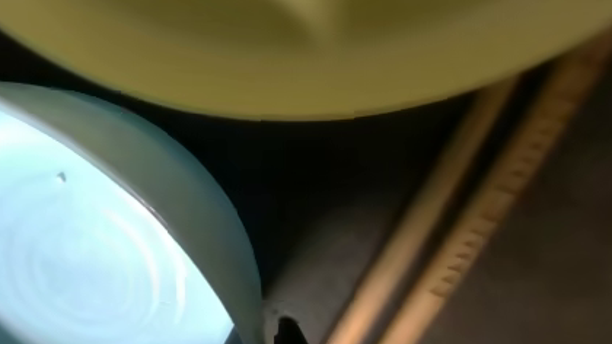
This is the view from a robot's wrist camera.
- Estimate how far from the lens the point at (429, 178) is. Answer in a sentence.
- The z-distance from the camera to the point at (429, 178) is 117 millimetres.
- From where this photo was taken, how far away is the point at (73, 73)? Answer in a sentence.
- The z-distance from the camera to the point at (73, 73) is 109 millimetres.
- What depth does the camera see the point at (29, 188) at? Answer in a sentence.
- Looking through the camera, the point at (29, 188) is about 116 millimetres away.
